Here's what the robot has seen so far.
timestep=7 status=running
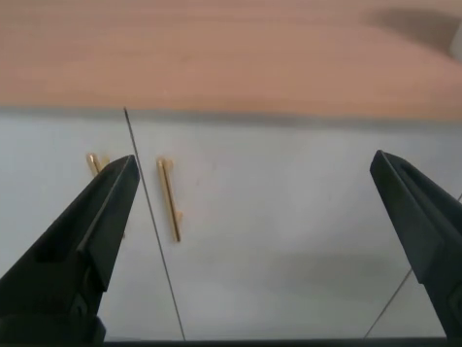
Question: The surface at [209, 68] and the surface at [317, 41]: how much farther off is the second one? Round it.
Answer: My estimate is 7 centimetres.

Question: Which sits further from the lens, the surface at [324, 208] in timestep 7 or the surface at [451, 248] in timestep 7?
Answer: The surface at [324, 208] in timestep 7 is deeper.

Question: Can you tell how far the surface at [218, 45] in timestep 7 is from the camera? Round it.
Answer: Roughly 42 centimetres.

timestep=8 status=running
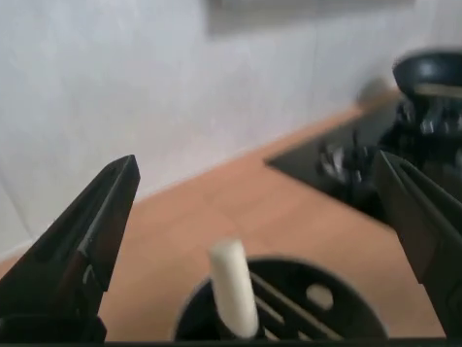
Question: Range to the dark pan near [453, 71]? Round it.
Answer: Around 91 centimetres.

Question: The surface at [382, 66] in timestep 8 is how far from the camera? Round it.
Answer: The depth is 112 centimetres.

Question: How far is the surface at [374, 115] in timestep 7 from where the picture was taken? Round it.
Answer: The surface at [374, 115] in timestep 7 sits about 31 centimetres away.

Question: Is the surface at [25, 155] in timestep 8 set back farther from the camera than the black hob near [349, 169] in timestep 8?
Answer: No

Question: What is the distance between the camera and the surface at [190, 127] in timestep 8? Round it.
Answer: The surface at [190, 127] in timestep 8 sits about 74 centimetres away.

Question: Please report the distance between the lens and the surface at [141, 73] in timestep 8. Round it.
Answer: I'd estimate 61 centimetres.

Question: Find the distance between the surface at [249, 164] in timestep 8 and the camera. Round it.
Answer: Depth: 81 centimetres.

